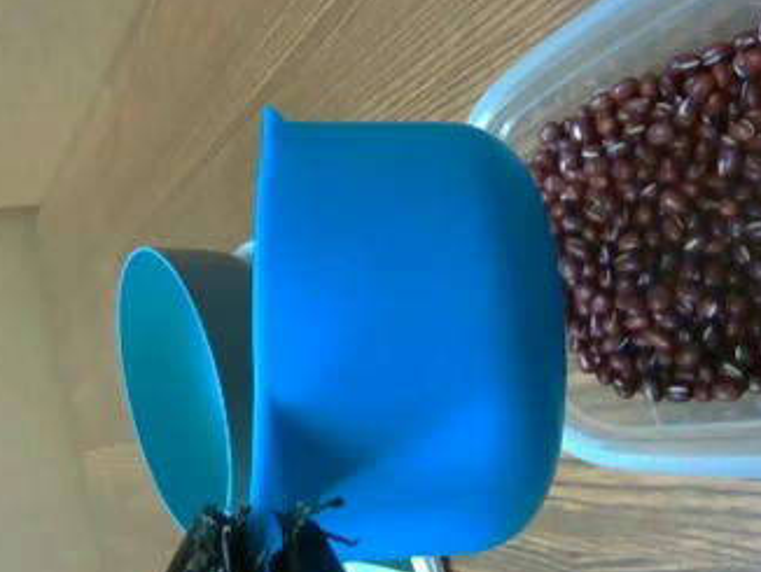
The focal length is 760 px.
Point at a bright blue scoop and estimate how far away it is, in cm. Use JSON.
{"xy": [409, 342], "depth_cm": 10.6}
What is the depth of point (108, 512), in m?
1.04
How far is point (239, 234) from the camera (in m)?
0.55
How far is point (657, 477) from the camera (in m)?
0.27
